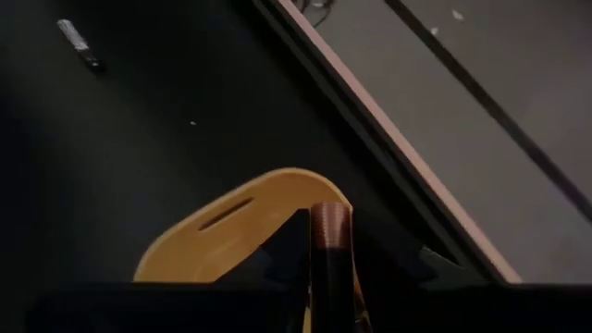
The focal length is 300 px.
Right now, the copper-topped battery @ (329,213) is 0.5in from the gripper tips.
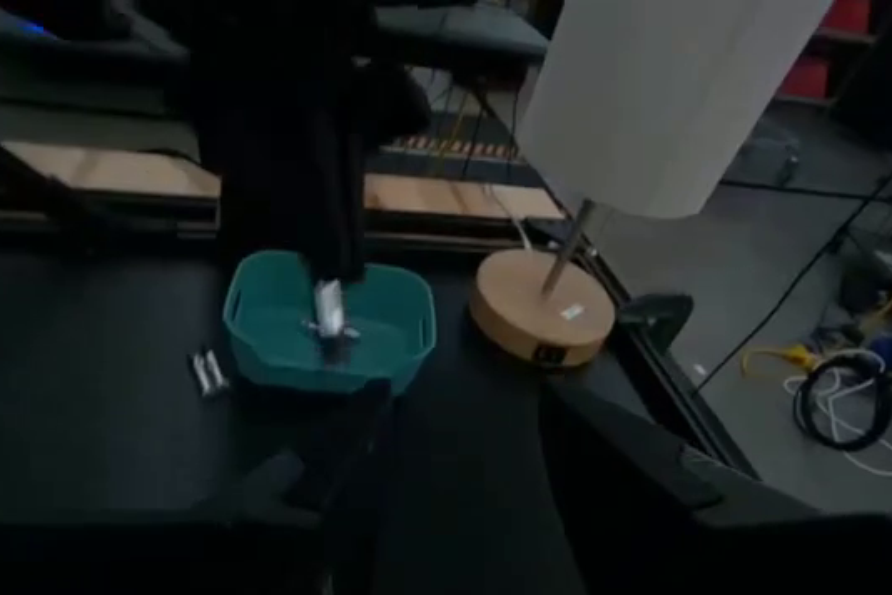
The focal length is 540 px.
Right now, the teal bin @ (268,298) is 14.9in from the gripper tips.
